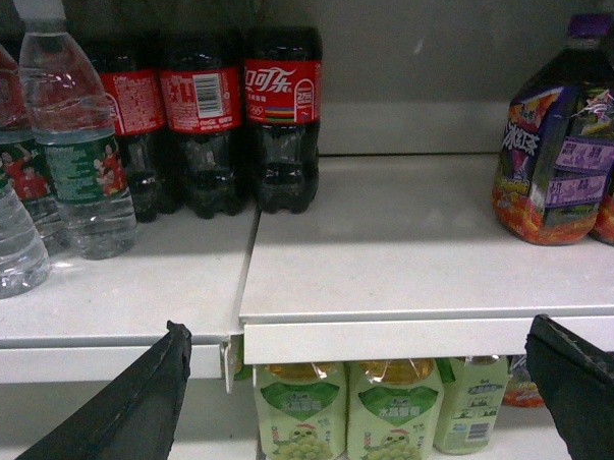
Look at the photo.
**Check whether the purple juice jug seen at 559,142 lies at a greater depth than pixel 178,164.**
nope

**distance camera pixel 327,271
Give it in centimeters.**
34.3 cm

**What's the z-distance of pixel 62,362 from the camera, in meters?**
0.298 m

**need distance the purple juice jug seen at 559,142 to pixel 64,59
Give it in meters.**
0.400 m

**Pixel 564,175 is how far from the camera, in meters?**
0.339 m

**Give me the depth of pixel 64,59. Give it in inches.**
12.5 in

